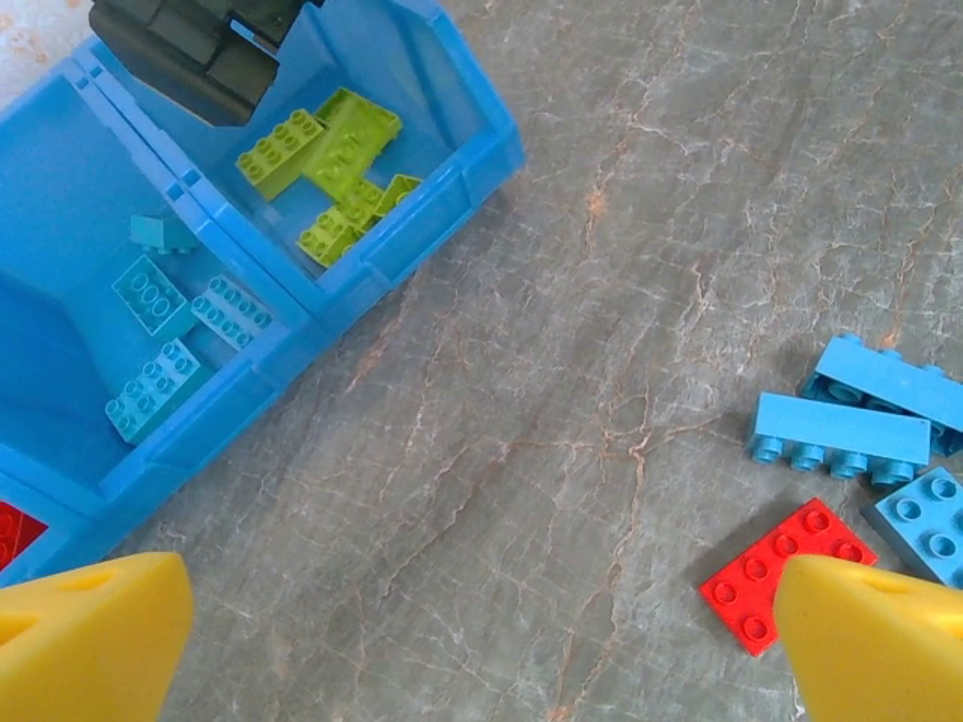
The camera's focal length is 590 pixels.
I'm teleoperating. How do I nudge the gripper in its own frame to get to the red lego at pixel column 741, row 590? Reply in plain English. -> Using the gripper's own axes, the move from the fingertips to the red lego at pixel column 741, row 590 is 10.7 centimetres to the right, 11.8 centimetres down and 11.0 centimetres forward.
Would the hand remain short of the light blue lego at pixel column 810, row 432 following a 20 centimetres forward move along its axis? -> no
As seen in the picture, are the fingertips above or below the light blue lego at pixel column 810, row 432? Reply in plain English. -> The fingertips appear below the light blue lego at pixel column 810, row 432 in the picture.
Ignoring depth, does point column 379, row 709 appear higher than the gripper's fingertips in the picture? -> No.
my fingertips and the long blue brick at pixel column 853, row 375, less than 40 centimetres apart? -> yes
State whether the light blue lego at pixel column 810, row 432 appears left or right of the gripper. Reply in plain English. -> Right, as far as I can tell.
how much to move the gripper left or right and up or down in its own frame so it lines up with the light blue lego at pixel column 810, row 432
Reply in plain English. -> Move the gripper 13.8 centimetres to the right and 6.2 centimetres down.
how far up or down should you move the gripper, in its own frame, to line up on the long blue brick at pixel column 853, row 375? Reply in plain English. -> The TCP, moving up or down in the gripper's frame to center on the long blue brick at pixel column 853, row 375, needs to go 4.2 centimetres down.
